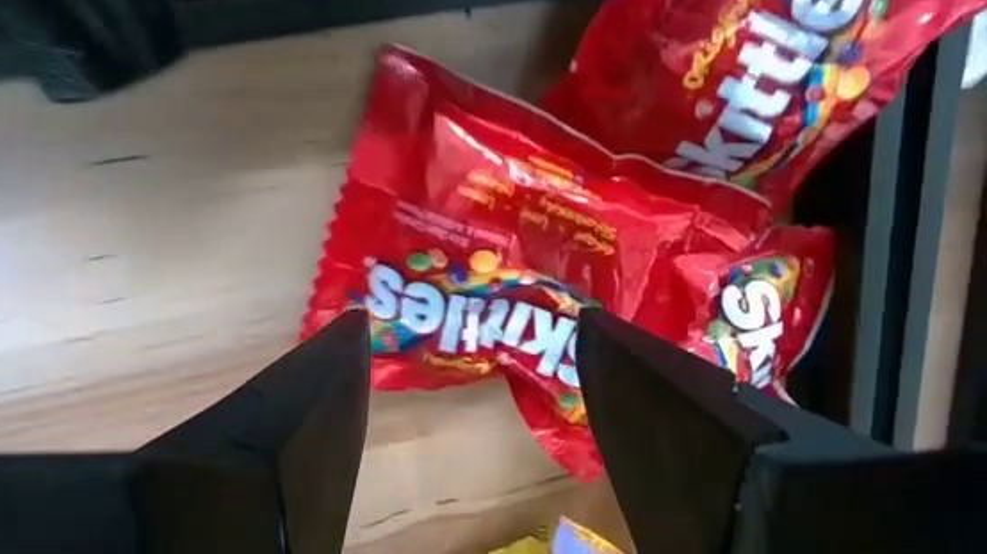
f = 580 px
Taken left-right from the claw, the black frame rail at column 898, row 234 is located 9.3 centimeters right.
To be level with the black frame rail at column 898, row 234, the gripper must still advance 2.3 centimeters.
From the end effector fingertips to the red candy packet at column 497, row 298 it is 1.2 centimeters.
